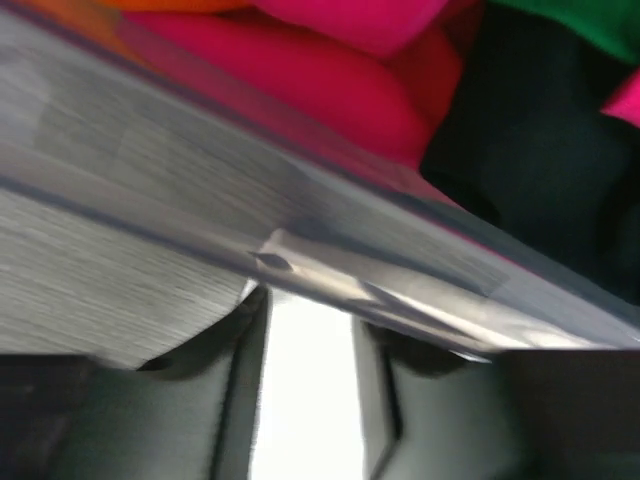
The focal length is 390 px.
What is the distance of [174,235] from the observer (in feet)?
0.455

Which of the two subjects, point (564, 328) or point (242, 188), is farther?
point (564, 328)

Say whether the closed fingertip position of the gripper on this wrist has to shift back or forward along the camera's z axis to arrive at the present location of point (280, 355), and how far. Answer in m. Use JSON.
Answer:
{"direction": "forward", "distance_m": 0.022}

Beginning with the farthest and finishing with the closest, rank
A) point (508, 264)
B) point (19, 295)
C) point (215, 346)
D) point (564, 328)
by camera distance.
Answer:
point (564, 328) → point (508, 264) → point (19, 295) → point (215, 346)

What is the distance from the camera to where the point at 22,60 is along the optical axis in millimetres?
107

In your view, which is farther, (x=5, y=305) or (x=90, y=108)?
(x=5, y=305)

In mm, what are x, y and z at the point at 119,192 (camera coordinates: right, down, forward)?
(-66, -16, 128)

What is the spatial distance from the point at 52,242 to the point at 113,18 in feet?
0.246

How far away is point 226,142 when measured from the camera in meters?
0.126

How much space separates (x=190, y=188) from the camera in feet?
0.433

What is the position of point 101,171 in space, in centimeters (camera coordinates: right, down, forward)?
(-7.0, -2.3, 12.4)

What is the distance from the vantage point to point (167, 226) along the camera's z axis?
0.137 metres

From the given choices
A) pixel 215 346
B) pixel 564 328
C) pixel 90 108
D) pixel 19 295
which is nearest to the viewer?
pixel 215 346

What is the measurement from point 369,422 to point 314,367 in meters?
0.082

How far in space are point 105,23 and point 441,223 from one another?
0.128 m

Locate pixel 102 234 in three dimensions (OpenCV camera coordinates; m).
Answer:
(-0.075, -0.003, 0.134)

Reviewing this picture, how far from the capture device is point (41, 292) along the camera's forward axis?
13.9 cm

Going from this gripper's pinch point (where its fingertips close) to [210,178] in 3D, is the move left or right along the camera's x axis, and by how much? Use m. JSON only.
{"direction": "left", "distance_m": 0.034}

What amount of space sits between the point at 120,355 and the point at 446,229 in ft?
0.461

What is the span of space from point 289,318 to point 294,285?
0.016 metres

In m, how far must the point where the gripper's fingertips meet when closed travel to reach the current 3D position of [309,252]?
0.014

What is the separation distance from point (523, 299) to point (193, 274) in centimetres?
14.6

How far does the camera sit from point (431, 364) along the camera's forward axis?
7.3cm

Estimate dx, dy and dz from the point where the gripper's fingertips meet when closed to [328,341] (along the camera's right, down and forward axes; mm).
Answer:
(7, 25, 23)

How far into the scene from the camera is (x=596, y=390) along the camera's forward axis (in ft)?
0.107

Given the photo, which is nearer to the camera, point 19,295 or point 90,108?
point 90,108

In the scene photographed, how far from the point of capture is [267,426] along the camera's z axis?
190 millimetres
